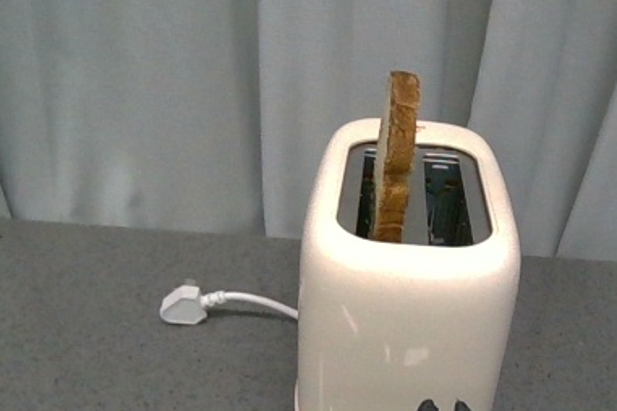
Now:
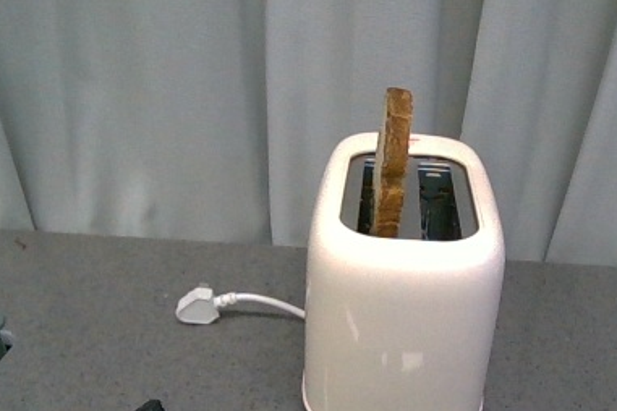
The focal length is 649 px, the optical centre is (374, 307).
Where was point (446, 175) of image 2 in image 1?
[454, 167]
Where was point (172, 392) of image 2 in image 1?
[153, 401]
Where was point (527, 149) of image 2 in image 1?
[539, 137]
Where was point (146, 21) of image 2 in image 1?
out of view
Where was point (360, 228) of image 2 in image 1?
[359, 229]
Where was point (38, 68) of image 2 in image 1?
[11, 44]
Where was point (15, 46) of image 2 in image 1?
out of view
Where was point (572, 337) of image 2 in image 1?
[585, 341]
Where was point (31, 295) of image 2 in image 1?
[5, 290]
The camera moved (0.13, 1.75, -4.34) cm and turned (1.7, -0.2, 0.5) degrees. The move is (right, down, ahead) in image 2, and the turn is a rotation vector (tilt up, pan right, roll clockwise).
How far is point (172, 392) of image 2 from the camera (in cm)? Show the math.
In image 1: (153, 401)
Lens distortion: small
With the camera's turn undone = (153, 401) rotated by (-1.7, 0.2, -0.5) degrees = (155, 423)
Shift in y = 423 − 392 = 31 px
Pixels from centre = 423 − 307 = 116 px
Depth = (focal length × move down − pixels from centre × move ahead) ÷ shift = (649 × 1.75 − 116 × (-4.34)) ÷ 31 = (1135.75 − (-503.44)) ÷ 31 = 1639.19 ÷ 31 = 52.9 cm
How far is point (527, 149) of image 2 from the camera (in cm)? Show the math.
In image 1: (539, 137)
Lens distortion: small
With the camera's turn undone = (539, 137) rotated by (-1.7, 0.2, -0.5) degrees = (539, 156)
Shift in x = 539 − 527 = 12 px
Pixels from centre = 539 − 374 = 165 px
Depth = (focal length × move right − pixels from centre × move ahead) ÷ shift = (649 × 0.13 − 165 × (-4.34)) ÷ 12 = (84.37 − (-716.1)) ÷ 12 = 800.47 ÷ 12 = 66.7 cm
